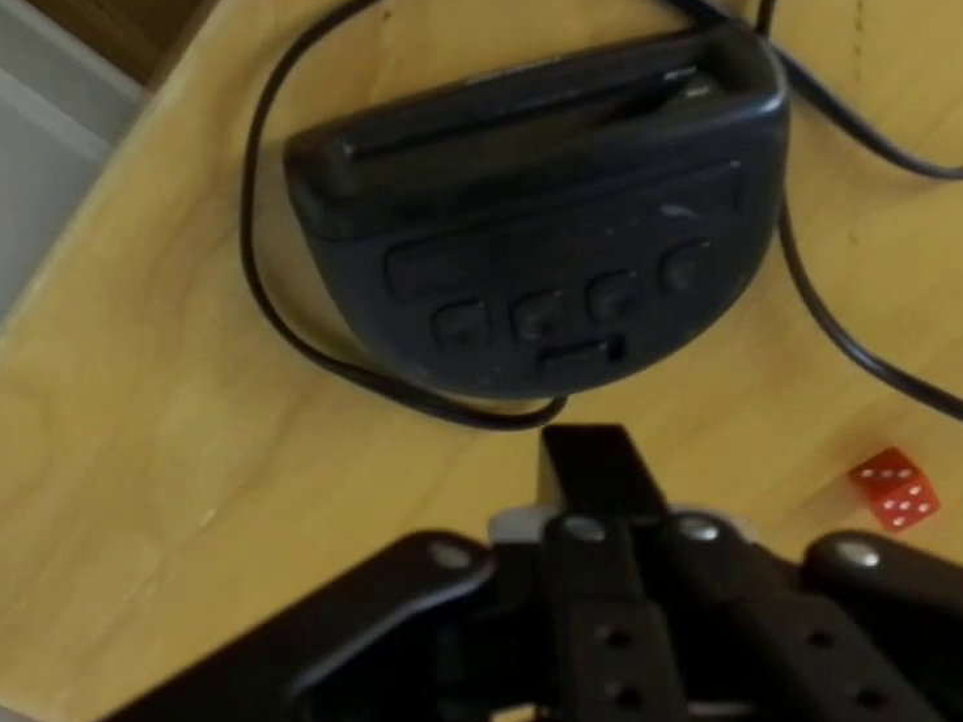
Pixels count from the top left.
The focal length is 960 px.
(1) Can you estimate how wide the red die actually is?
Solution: Probably around 18mm.
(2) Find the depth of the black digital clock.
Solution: Roughly 181mm from the viewpoint.
